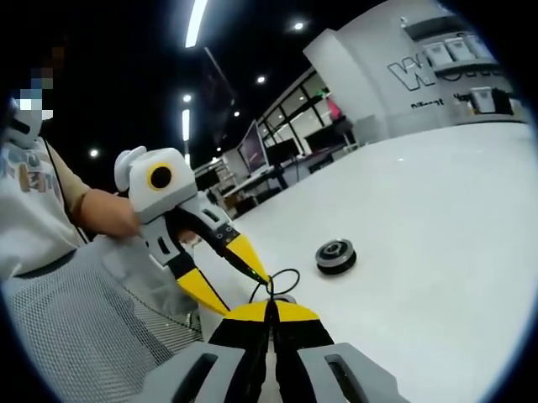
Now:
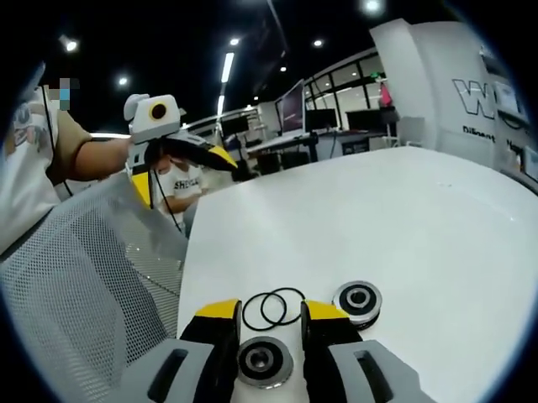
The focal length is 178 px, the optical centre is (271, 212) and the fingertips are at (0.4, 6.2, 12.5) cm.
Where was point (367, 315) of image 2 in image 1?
[343, 256]
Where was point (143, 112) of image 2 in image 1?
[140, 181]
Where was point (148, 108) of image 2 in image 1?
[145, 174]
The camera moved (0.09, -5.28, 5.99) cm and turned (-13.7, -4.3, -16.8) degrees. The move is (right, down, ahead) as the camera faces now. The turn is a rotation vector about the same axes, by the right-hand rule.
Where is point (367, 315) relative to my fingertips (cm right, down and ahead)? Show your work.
Same point in image 1: (343, 256)
Lens distortion: too large to triangulate
Depth ≈ 10.3 cm
Right of the camera ≈ 7.2 cm
Down from the camera ≈ 7.7 cm
Offset = (right, down, depth) - fingertips = (7.2, 7.7, 10.3) - (0.4, 6.2, 12.5) = (6.8, 1.5, -2.2) cm
Between the fingers? no
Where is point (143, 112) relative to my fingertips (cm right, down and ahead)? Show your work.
Same point in image 1: (140, 181)
Lens distortion: too large to triangulate
Depth ≈ 16.4 cm
Right of the camera ≈ -17.1 cm
Down from the camera ≈ -13.4 cm
Offset = (right, down, depth) - fingertips = (-17.1, -13.4, 16.4) - (0.4, 6.2, 12.5) = (-17.5, -19.6, 3.9) cm
Between the fingers? no
